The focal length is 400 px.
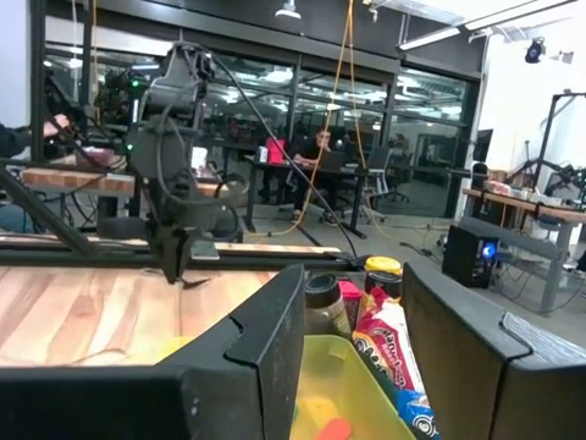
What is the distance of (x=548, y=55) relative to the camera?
4217mm

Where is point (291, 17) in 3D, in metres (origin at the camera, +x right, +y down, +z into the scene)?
(-0.015, -2.297, 4.540)

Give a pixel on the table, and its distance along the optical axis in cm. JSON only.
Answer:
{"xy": [57, 303], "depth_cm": 56.7}

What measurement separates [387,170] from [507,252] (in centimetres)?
206.1

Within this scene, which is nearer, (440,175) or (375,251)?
(375,251)

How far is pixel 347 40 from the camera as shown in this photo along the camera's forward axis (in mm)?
4680

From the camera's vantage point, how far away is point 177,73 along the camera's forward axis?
0.62 meters

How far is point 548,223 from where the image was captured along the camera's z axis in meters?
3.23

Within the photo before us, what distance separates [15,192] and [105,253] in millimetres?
163

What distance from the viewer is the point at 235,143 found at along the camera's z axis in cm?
438.0

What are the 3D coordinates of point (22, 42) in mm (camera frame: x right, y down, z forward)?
(-1762, -1162, 2732)

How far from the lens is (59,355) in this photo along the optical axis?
0.45 metres

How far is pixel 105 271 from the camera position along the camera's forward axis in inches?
27.45

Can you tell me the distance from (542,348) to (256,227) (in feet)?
13.54

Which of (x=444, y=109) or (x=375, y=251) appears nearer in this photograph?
(x=375, y=251)

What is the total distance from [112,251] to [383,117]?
4.59 meters

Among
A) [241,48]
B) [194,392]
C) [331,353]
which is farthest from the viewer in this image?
[241,48]

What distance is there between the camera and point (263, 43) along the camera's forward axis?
14.905 feet
